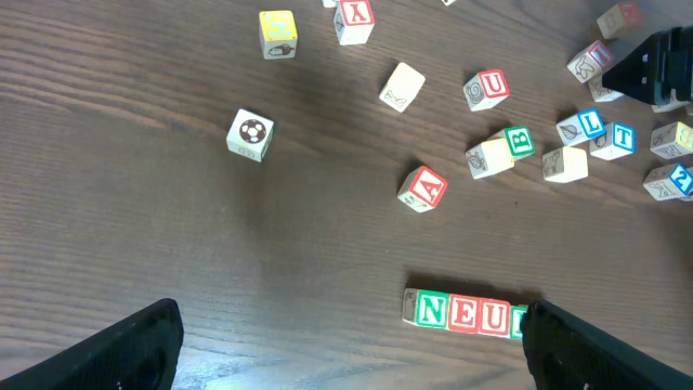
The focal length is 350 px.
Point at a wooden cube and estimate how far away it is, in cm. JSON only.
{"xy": [397, 93], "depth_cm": 33.8}
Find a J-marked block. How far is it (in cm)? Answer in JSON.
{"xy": [564, 161], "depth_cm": 36.0}
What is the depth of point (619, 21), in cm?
43.8
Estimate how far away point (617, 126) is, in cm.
38.9
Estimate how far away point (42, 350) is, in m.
0.252
